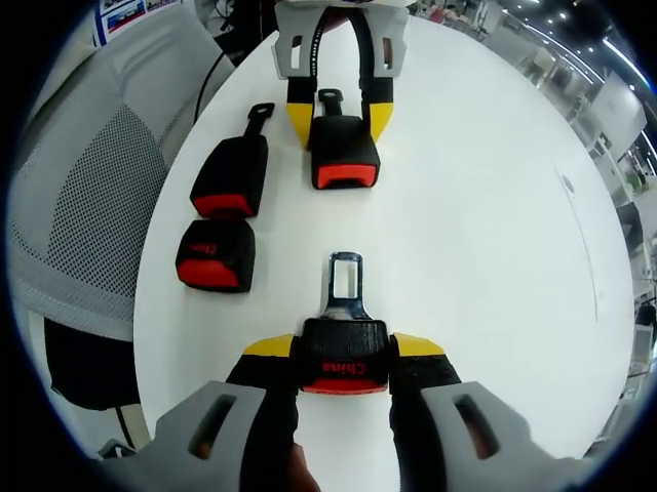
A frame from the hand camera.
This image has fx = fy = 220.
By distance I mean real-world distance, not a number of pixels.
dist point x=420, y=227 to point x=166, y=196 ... 9.3 inches
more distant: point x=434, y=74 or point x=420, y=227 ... point x=434, y=74
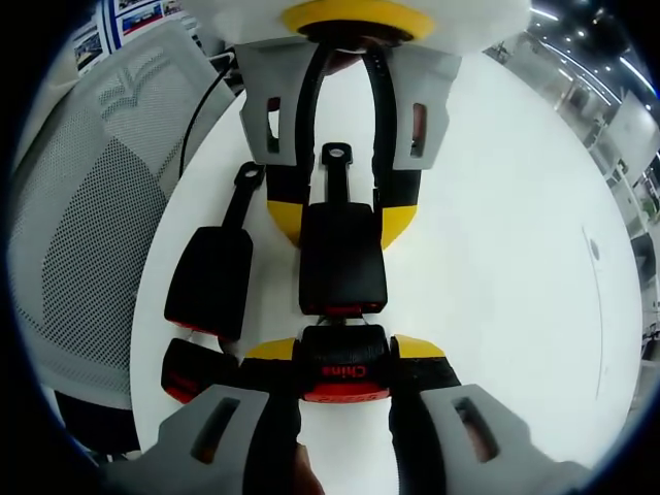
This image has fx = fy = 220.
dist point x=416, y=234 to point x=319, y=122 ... 6.7 inches
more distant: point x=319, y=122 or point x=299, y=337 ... point x=319, y=122
